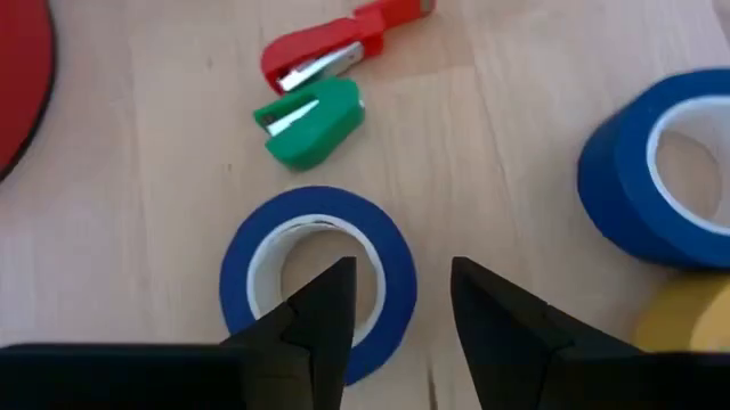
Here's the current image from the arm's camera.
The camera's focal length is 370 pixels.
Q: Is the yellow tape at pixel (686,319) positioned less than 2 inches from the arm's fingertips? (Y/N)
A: N
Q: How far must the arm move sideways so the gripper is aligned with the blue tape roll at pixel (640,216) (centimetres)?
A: 7.7 centimetres to the right
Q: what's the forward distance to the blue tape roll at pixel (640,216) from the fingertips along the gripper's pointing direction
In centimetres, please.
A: 1.2 centimetres
